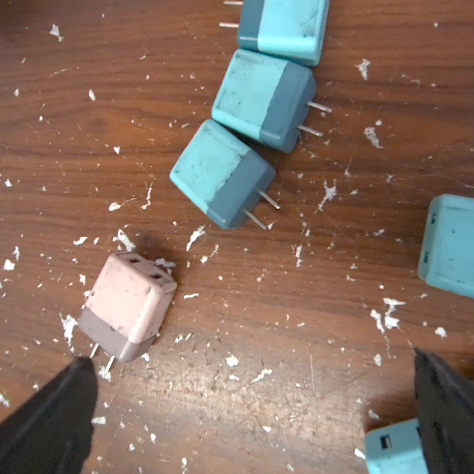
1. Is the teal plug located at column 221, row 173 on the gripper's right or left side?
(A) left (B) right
A
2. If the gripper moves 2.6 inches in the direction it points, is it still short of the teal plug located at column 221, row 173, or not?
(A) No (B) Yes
B
